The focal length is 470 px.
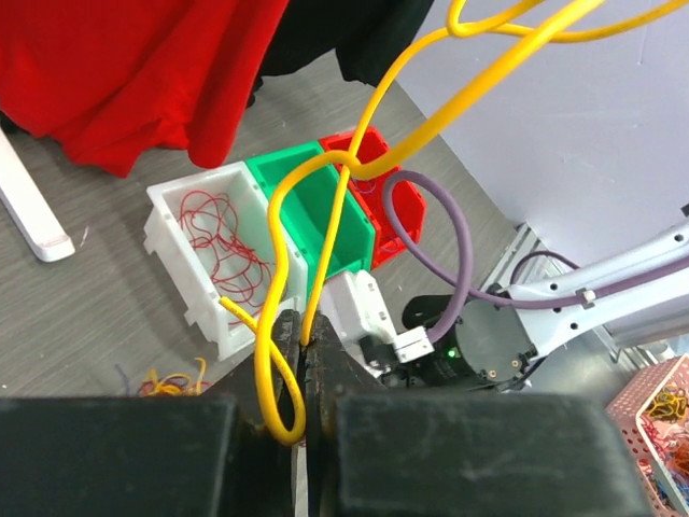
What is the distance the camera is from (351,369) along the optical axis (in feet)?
0.307

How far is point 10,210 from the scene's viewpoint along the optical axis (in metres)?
0.418

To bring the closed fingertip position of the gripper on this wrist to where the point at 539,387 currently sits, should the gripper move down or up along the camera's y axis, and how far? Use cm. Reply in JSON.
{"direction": "down", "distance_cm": 18.8}

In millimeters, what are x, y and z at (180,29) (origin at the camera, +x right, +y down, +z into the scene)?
(-121, -169, 333)

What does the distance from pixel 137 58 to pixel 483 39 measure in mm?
651

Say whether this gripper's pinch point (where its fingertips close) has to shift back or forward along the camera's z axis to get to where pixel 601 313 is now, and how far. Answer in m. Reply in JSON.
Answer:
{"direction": "forward", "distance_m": 0.226}

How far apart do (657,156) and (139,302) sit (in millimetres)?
800

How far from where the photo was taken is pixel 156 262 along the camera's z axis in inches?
19.38

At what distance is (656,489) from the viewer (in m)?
0.747

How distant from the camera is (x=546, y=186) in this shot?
2.927ft

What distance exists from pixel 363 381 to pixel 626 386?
98.8 centimetres

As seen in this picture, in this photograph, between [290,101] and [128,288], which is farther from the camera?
[290,101]

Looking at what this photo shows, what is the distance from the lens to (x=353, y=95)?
0.821 metres

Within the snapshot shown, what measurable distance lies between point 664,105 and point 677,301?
364mm

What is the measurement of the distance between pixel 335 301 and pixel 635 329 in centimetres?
88.3

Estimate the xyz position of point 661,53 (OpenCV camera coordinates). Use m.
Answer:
(0.458, -0.297, 0.709)

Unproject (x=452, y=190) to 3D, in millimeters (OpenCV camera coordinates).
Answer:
(196, -125, 871)

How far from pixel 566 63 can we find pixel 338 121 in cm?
37.7

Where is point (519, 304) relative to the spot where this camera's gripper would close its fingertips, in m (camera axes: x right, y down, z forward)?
(0.146, 0.016, 0.214)

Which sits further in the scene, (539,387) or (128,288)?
(539,387)

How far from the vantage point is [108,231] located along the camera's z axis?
1.559ft

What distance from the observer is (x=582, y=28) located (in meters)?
0.740

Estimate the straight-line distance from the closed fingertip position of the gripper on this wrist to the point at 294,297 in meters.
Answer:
0.376

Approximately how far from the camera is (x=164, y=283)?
48.8cm

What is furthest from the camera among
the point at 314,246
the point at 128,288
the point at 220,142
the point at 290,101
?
the point at 290,101

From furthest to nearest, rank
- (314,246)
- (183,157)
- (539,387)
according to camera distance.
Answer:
(539,387), (314,246), (183,157)

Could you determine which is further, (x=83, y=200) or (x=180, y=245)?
(x=83, y=200)
